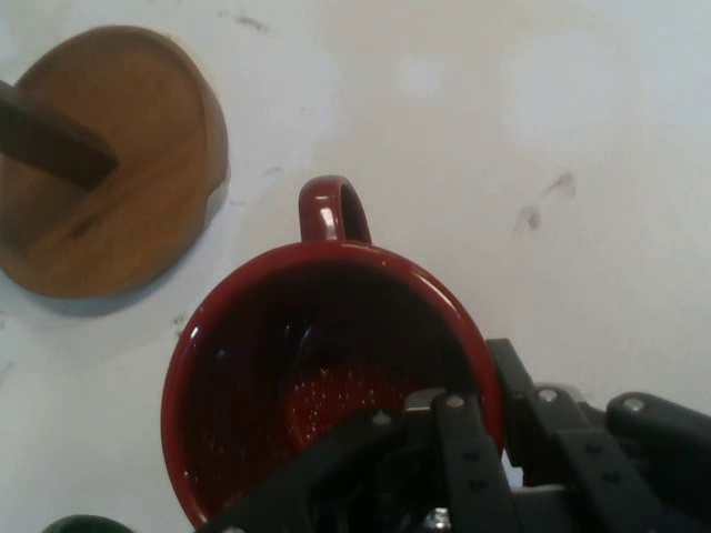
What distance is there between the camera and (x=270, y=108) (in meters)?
0.343

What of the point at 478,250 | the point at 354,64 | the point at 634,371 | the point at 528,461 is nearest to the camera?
the point at 528,461

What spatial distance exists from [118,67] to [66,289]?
4.82 inches

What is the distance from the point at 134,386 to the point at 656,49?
0.288 m

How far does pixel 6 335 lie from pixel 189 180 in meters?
0.139

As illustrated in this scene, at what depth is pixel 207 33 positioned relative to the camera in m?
0.363

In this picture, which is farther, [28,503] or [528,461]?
[28,503]

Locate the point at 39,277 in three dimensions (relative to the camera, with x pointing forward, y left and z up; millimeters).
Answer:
(351, 164, -6)

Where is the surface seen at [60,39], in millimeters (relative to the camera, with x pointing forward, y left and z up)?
(396, 173, 132)

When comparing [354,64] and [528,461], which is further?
[354,64]

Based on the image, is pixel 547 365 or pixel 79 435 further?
pixel 79 435

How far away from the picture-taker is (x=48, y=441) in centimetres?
35.0

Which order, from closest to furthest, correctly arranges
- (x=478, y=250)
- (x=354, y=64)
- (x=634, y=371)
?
(x=634, y=371) < (x=478, y=250) < (x=354, y=64)

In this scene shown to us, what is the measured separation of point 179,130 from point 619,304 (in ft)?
0.741

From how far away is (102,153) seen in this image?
13.44 inches

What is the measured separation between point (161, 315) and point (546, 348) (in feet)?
0.617

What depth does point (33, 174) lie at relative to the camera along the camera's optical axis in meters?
0.365

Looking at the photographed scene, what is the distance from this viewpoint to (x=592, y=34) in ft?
0.973

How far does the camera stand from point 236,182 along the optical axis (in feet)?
1.121

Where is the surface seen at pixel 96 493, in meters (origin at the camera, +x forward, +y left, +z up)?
(0.336, 0.129, -0.113)

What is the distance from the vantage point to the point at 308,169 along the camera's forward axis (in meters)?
0.330

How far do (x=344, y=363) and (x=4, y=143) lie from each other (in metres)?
0.182

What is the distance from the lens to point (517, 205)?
0.966 feet
